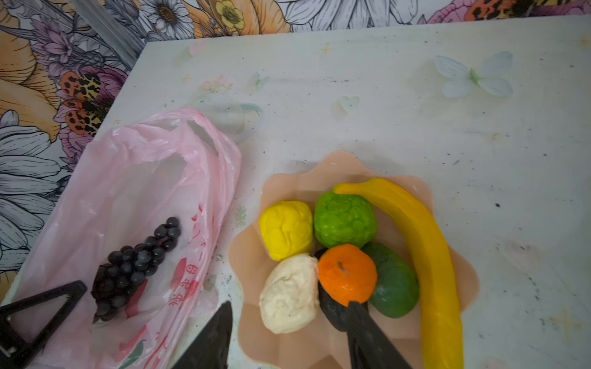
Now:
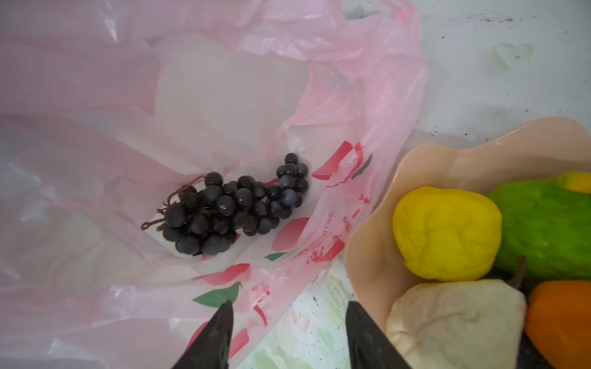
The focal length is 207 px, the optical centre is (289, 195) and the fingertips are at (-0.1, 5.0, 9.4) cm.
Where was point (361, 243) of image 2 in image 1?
[242, 247]
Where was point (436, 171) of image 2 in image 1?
[289, 190]
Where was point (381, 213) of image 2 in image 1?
[256, 224]
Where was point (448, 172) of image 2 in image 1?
[297, 188]
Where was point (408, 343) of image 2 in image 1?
[262, 301]
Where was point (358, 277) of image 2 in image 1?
[242, 268]
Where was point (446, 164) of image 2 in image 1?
[293, 184]
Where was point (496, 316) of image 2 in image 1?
[299, 274]
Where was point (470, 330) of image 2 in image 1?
[286, 285]
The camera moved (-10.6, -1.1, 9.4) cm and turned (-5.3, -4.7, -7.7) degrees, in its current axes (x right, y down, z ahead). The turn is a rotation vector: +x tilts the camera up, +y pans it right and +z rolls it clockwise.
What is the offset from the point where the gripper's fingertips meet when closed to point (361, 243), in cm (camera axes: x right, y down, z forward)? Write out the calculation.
Same point in image 1: (242, 247)
Lens distortion: small
With the camera's turn undone = (242, 247) rotated by (5.3, 4.7, 7.7) degrees = (255, 221)
Shift in x = 255 - 361 = -106 px
Pixels from centre = 255 - 289 = -34 px
Depth = (focal length * move right - pixels from centre * move ahead) / shift = (207 * (-10.6) - (-34) * 9.4) / (-106) = (-2194.2 - (-319.6)) / (-106) = -1874.6 / (-106) = 17.7 cm
Right of the camera: about 6.1 cm
Down from the camera: about 3.8 cm
Offset = (right, down, depth) - fingertips = (6.1, 3.8, 17.7) - (-0.1, 5.0, 9.4) = (6.2, -1.2, 8.3) cm
Between the fingers? no
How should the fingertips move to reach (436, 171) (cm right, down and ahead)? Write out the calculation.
Same point in image 1: (289, 190)
Lens distortion: small
With the camera's turn undone = (289, 190) rotated by (5.3, 4.7, 7.7) degrees = (308, 172)
Shift in x = 308 - 436 = -128 px
Pixels from centre = 308 - 289 = 19 px
Depth = (focal length * move right - pixels from centre * move ahead) / shift = (207 * (-10.6) - 19 * 9.4) / (-128) = (-2194.2 - 178.6) / (-128) = -2372.8 / (-128) = 18.5 cm
Right of the camera: about 13.2 cm
Down from the camera: about -2.0 cm
Offset = (right, down, depth) - fingertips = (13.2, -2.0, 18.5) - (-0.1, 5.0, 9.4) = (13.3, -7.0, 9.1) cm
Between the fingers? no
